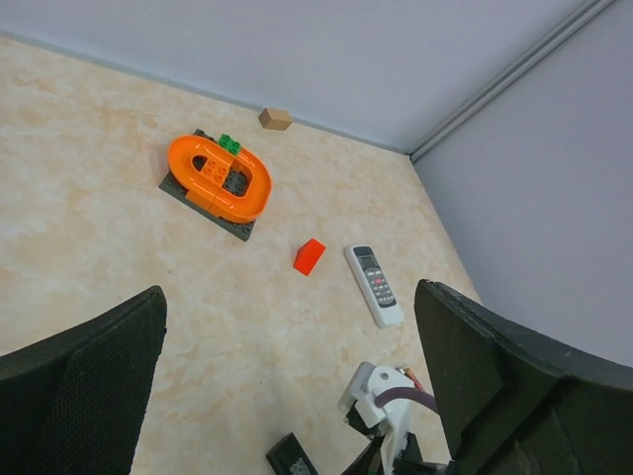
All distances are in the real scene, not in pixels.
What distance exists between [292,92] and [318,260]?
317mm

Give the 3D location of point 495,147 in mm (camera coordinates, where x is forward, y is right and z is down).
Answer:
(930, 381, -192)

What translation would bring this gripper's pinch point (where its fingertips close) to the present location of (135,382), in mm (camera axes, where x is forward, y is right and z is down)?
(-36, -42, 20)

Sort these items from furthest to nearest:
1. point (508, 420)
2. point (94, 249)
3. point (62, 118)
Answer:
1. point (62, 118)
2. point (94, 249)
3. point (508, 420)

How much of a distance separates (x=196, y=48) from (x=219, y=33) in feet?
0.133

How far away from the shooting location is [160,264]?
0.457 meters

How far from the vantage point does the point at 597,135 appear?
0.793m

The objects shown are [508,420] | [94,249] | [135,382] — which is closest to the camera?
[508,420]

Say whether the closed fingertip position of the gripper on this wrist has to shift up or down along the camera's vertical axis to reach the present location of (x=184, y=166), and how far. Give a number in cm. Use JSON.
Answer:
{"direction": "up", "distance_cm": 10.6}

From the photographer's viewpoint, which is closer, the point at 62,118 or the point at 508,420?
the point at 508,420

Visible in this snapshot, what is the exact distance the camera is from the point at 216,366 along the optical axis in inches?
17.23

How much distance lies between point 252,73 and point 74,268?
43.0 cm

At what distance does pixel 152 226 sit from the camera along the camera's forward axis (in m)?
0.476

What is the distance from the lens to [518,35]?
830 millimetres

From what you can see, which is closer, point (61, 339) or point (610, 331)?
point (61, 339)

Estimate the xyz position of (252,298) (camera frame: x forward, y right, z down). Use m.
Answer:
(0.513, -0.078, 0.073)

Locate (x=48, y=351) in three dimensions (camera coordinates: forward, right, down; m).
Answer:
(0.084, -0.055, 0.023)

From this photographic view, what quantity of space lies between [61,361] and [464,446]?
9.8 cm

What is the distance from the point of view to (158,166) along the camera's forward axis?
1.730ft

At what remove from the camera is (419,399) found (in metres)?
0.318

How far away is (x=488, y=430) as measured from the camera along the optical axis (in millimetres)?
99

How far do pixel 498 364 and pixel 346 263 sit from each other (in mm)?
570

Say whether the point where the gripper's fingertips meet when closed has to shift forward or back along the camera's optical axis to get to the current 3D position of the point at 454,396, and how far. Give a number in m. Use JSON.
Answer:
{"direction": "back", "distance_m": 0.031}

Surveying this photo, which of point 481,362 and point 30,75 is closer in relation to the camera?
point 481,362

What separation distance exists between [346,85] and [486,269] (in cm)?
48.4

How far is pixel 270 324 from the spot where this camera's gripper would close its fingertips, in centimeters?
37.3

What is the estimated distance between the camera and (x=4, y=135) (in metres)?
0.418
